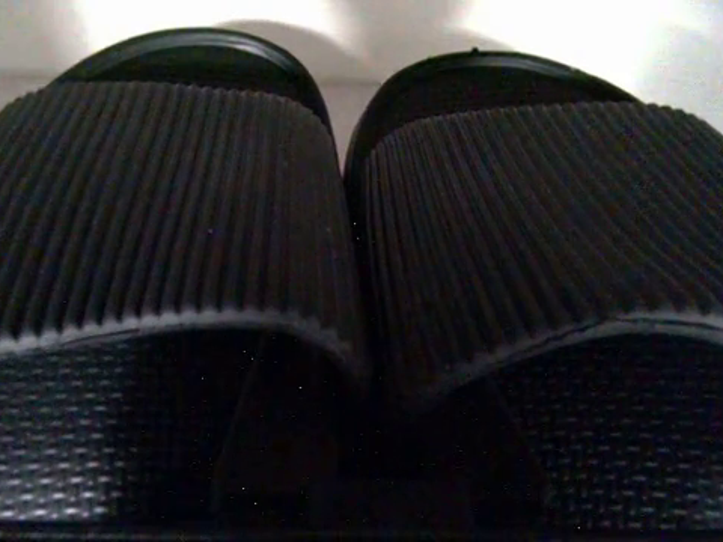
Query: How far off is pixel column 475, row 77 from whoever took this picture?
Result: 5.9 inches
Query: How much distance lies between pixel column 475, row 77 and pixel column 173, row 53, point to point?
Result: 3.5 inches
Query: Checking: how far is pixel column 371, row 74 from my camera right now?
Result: 9.8 inches
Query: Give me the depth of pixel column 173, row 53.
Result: 5.6 inches
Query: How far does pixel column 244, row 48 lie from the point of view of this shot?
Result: 5.8 inches
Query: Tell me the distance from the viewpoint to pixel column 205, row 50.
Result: 5.7 inches
